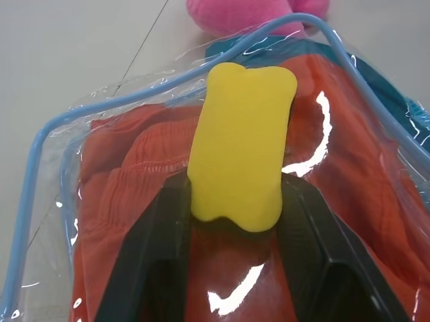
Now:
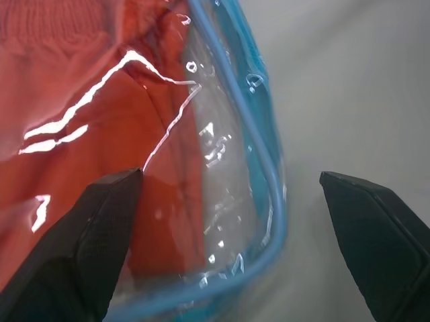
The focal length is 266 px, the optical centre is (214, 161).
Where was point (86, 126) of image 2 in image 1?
out of view
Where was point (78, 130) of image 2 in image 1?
out of view
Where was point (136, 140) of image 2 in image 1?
out of view
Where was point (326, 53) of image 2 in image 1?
out of view
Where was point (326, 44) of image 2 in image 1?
out of view
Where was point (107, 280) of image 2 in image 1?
on the gripper
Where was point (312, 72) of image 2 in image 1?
out of view
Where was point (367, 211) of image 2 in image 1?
on the gripper
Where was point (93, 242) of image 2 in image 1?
on the gripper
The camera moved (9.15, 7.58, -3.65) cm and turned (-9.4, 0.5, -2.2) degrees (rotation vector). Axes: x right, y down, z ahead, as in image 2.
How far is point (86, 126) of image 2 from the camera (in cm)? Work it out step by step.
Match in image 1: out of view, so can't triangulate
Estimated depth: about 10.9 cm
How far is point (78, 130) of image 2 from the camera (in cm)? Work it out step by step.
Match in image 1: out of view, so can't triangulate
Estimated depth: about 10.9 cm
